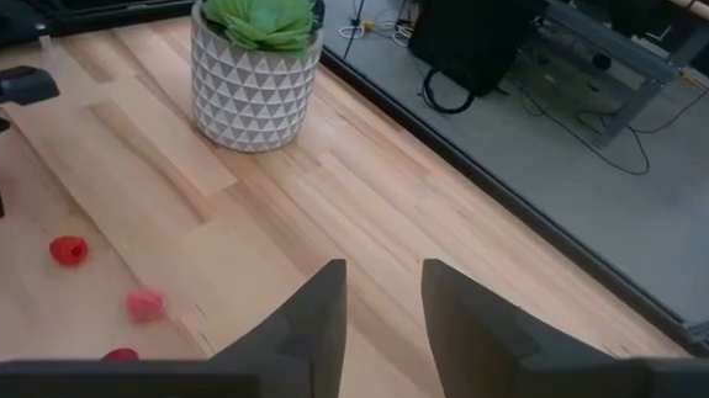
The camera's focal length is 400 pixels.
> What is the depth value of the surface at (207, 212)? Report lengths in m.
It's about 0.390m away.
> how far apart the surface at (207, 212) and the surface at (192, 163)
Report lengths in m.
Somewhere around 0.067m.
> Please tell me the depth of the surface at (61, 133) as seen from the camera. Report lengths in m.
Depth: 0.400m.
